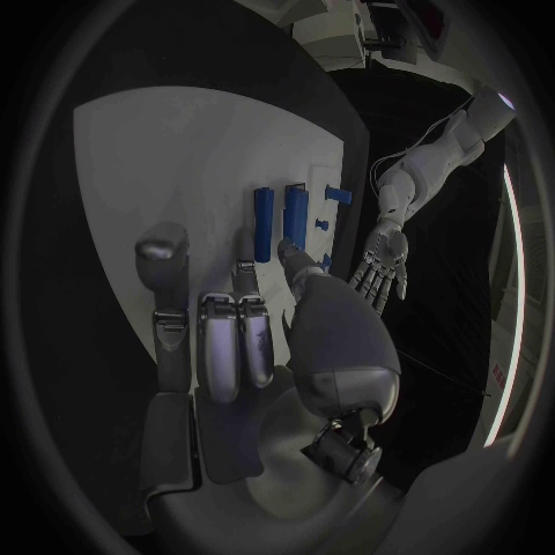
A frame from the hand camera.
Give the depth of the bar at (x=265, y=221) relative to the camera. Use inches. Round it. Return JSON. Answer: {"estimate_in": 5}
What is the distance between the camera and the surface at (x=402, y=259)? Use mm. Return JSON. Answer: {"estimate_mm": 260}
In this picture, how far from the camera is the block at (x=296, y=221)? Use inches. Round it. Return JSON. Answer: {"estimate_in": 6}
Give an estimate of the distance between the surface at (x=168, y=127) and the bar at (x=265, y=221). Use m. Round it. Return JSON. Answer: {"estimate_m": 0.09}
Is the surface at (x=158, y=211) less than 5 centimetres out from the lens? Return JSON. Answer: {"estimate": false}
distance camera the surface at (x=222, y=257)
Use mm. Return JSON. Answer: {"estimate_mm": 129}
